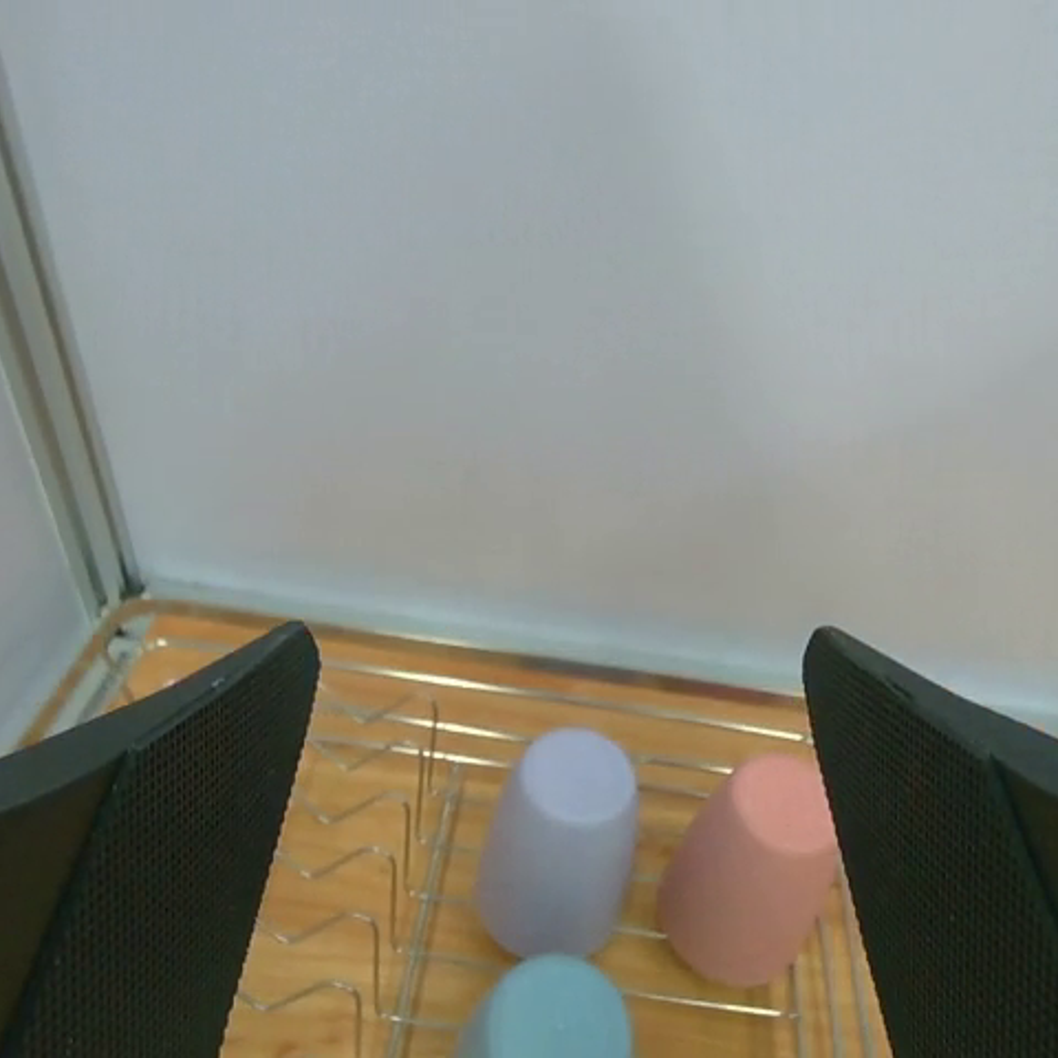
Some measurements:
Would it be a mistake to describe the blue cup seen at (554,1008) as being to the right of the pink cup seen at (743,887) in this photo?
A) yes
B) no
A
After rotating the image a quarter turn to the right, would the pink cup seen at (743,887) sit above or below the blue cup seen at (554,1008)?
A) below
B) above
A
